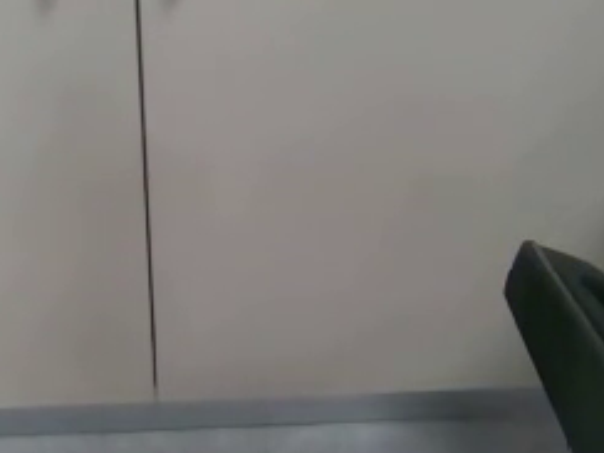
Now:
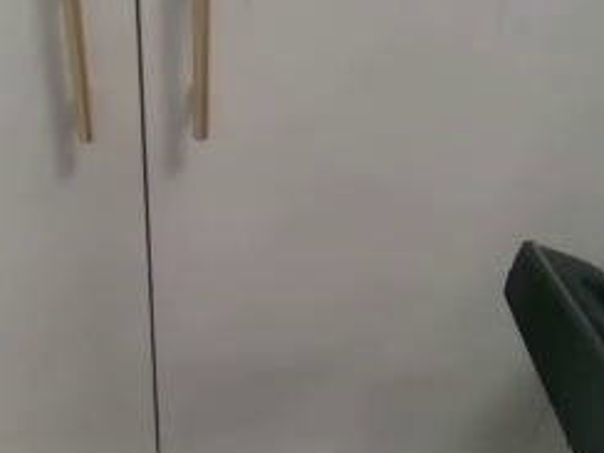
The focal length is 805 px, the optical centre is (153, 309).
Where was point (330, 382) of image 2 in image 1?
[348, 282]
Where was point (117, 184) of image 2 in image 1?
[105, 19]
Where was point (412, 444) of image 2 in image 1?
[438, 361]
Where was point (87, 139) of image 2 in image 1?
out of view
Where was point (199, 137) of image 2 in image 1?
out of view
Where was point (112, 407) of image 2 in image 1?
[103, 313]
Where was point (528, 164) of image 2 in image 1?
out of view
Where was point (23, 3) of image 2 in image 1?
out of view
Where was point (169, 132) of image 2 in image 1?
out of view
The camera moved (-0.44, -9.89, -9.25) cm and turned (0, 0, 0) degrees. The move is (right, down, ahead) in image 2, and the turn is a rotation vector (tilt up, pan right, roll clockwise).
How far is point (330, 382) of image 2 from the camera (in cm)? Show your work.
Match in image 1: (348, 282)
Lens distortion: small
Corrected for the turn = (348, 282) rotated by (0, 0, 0) degrees = (348, 282)
Parallax in y = 282 − 382 = -100 px
Pixels from centre = 282 − 309 = -27 px
Depth = (focal length × move down − pixels from centre × move ahead) ÷ parallax = (805 × (-9.89) − (-27) × (-9.25)) ÷ (-100) = (-7961.45 − 249.75) ÷ (-100) = -8211.2 ÷ (-100) = 82.1 cm
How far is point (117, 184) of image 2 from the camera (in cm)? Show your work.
Match in image 1: (105, 19)
Lens distortion: small
Corrected for the turn = (105, 19) rotated by (0, 0, 0) degrees = (105, 19)
Parallax in y = 19 − 184 = -165 px
Pixels from centre = 19 − 309 = -290 px
Depth = (focal length × move down − pixels from centre × move ahead) ÷ parallax = (805 × (-9.89) − (-290) × (-9.25)) ÷ (-165) = (-7961.45 − 2682.5) ÷ (-165) = -10643.95 ÷ (-165) = 64.5 cm
